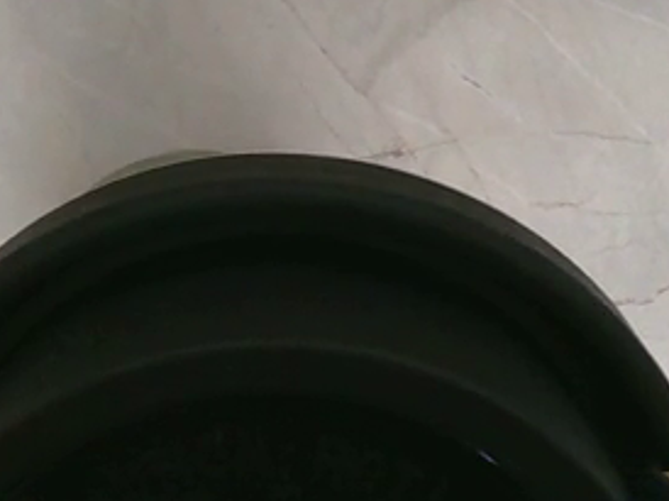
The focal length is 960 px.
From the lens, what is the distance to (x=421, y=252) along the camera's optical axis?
0.096 meters

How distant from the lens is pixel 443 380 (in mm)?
83

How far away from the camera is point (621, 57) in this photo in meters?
0.225

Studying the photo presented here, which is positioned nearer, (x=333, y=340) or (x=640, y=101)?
(x=333, y=340)

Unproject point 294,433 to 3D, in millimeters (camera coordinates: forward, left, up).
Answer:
(85, 4, -16)

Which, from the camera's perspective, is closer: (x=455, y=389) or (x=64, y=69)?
(x=455, y=389)

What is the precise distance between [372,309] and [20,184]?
0.433 feet

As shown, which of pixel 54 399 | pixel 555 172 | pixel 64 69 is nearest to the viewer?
pixel 54 399

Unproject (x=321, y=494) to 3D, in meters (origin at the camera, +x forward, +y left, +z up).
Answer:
(0.088, 0.001, -0.022)

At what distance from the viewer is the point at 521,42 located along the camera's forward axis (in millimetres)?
218

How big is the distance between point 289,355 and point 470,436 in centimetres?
1.7

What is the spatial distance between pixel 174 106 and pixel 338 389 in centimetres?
13.1

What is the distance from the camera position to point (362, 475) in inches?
3.44

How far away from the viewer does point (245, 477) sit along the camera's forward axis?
3.40 inches

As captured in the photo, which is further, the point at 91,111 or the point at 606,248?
the point at 606,248

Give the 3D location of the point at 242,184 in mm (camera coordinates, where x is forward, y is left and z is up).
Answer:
(92, 9, 6)

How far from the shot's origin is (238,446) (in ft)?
0.279

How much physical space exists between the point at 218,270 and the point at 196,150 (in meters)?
0.118

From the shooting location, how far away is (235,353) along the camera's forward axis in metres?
0.080

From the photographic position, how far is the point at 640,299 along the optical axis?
0.786ft

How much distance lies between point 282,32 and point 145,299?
0.416 feet

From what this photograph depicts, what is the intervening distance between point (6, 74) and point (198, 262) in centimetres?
12.0

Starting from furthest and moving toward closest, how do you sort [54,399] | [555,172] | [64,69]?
[555,172], [64,69], [54,399]
